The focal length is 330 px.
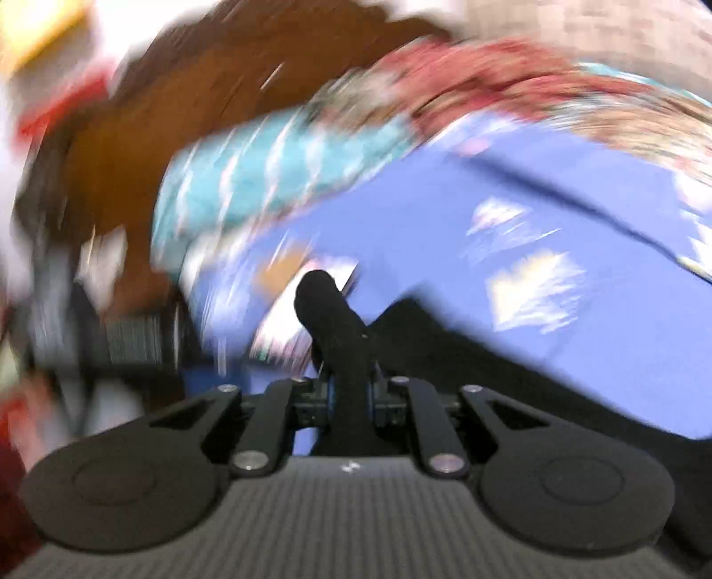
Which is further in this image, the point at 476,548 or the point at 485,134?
the point at 485,134

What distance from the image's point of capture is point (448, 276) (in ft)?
1.17

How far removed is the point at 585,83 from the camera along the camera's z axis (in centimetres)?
56.3

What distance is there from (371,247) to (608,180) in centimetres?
40.5

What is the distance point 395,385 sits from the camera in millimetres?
98

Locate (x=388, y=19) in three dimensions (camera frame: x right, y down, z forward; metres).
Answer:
(0.133, -0.951, 0.885)

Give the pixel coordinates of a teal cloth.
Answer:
(267, 178)

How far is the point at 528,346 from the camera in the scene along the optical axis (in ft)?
0.84

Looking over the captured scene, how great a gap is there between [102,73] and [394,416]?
1.25 m

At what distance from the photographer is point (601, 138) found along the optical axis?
455 mm

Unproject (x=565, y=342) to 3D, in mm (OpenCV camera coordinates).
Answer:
(189, 46, 247)

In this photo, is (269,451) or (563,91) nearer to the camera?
(269,451)

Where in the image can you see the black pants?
(331, 320)

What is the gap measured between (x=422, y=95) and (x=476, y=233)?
21.63 inches

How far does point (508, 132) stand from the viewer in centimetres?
58.6

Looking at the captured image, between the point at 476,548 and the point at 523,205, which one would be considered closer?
the point at 476,548

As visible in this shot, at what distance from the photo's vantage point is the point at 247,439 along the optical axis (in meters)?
0.06

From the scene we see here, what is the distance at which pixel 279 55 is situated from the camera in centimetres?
83.1

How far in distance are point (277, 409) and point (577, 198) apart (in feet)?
1.74
